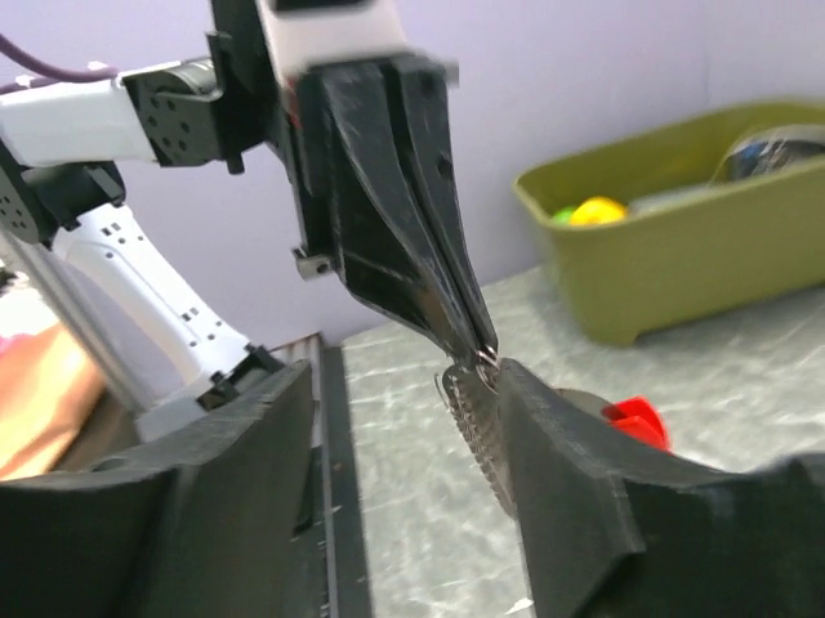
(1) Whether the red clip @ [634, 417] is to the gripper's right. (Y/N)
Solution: Y
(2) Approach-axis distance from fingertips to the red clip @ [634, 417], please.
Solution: About 10 mm, forward only.
